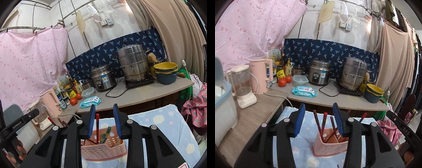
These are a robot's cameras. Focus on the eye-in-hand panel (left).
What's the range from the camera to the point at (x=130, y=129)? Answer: ~6.7 cm
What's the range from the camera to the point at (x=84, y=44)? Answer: ~108.8 cm
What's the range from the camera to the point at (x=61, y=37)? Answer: ~96.3 cm
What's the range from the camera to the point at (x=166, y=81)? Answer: ~49.8 cm
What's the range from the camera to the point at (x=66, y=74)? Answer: ~121.8 cm
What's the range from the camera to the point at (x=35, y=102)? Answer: ~47.3 cm
